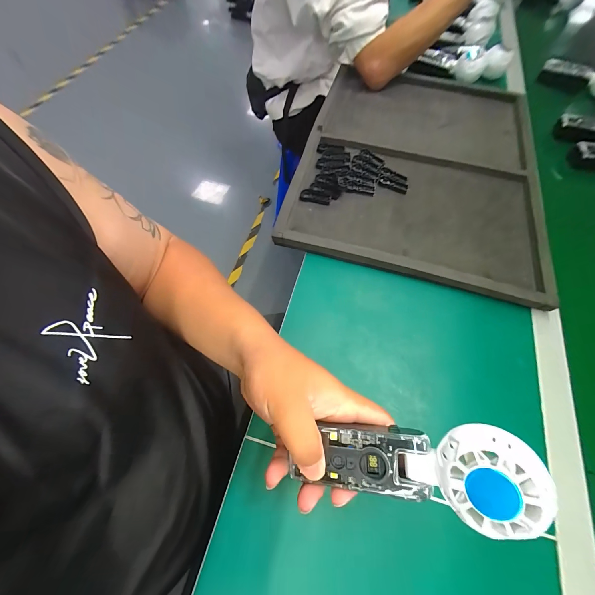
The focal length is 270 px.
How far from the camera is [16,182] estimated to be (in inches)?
6.45

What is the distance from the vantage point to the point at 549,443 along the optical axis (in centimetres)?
32.3

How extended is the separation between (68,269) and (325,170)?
0.443m

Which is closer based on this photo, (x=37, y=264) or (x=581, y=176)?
(x=37, y=264)

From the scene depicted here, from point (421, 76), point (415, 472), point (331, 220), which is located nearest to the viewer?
point (415, 472)

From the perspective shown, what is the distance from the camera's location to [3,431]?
0.505 ft

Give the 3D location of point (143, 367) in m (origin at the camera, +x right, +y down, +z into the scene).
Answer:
(-0.139, 0.063, 0.243)

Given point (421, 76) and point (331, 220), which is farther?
point (421, 76)

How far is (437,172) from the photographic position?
0.510 meters

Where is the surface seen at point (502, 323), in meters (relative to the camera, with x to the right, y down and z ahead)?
(0.298, 0.038, 0.391)

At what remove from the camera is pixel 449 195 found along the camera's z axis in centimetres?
48.4

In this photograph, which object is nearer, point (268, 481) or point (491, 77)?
point (268, 481)

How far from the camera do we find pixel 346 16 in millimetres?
526

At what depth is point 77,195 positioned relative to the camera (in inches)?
8.07

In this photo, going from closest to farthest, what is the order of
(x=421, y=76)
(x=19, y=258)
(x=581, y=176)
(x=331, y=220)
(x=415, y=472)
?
(x=19, y=258), (x=415, y=472), (x=331, y=220), (x=581, y=176), (x=421, y=76)

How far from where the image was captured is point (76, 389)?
0.611ft

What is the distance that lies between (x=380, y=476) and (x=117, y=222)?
0.306 m

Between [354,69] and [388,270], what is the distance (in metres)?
0.533

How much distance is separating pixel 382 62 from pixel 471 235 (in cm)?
43.1

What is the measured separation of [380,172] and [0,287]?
527mm

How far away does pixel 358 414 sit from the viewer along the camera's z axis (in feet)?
0.743

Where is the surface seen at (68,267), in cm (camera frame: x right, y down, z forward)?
(-15.7, -2.1, 18.5)

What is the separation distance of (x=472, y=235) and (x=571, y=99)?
24.05 inches
